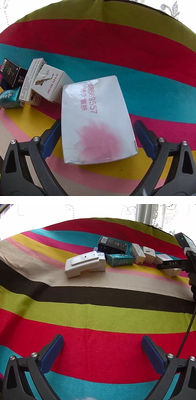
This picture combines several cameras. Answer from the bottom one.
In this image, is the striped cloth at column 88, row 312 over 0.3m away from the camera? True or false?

False

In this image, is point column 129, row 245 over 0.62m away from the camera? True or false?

False

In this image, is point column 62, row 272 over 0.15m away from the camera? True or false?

True

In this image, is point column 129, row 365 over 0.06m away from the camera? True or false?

True

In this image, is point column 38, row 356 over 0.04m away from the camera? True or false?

True

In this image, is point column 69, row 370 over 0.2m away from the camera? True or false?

False

